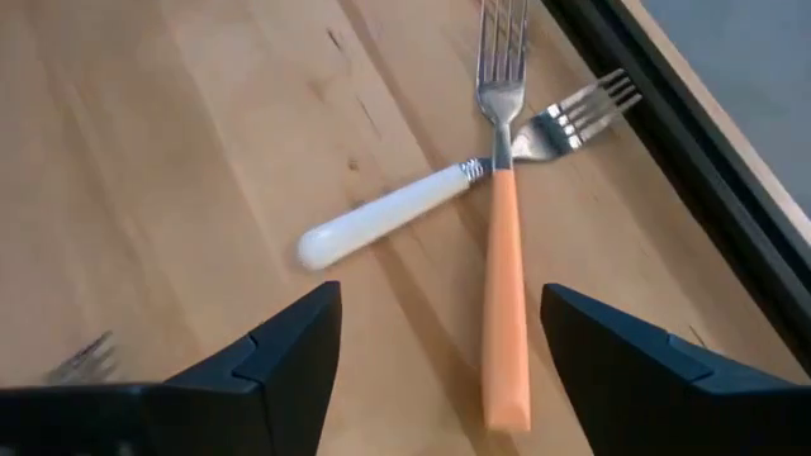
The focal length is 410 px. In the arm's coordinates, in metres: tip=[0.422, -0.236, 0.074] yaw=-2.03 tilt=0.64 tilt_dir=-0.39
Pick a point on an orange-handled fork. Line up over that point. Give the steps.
Orange-handled fork: at (503, 291)
Going straight down, the gripper lands at: (445, 317)
Gap right in the picture ~ 0.024 m
Gap up in the picture ~ 0.010 m
Picture right, in the arm's axes = (cos(yaw), sin(yaw)) = (cos(-2.03), sin(-2.03)) = (-0.443, -0.896)
Picture up, in the arm's axes = (-sin(yaw), cos(yaw)) = (0.896, -0.443)
Move = gap right * picture right + gap up * picture up = 0.024 * (-0.443, -0.896) + 0.010 * (0.896, -0.443) = (-0.002, -0.026) m
Goal = tip + move = (0.422, -0.236) + (-0.002, -0.026) = (0.420, -0.262) m
Length of the move = sqrt((-0.002)**2 + (-0.026)**2) = 0.026 m
Lined up to begin with (within 0.02 m)? 0.026 >= 0.02, so no
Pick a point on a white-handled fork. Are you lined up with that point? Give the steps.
White-handled fork: at (379, 217)
Going straight down, the gripper lands at: (445, 317)
Gap right in the picture ~ -0.030 m
Gap up in the picture ~ 0.044 m
Picture right, in the arm's axes = (cos(yaw), sin(yaw)) = (cos(-2.03), sin(-2.03)) = (-0.443, -0.896)
Picture up, in the arm's axes = (-sin(yaw), cos(yaw)) = (0.896, -0.443)
Move = gap right * picture right + gap up * picture up = -0.030 * (-0.443, -0.896) + 0.044 * (0.896, -0.443) = (0.053, 0.007) m
Goal = tip + move = (0.422, -0.236) + (0.053, 0.007) = (0.475, -0.229) m
Length of the move = sqrt(0.053**2 + 0.007**2) = 0.053 m
Lined up (within 0.02 m)? 0.053 >= 0.02, so no
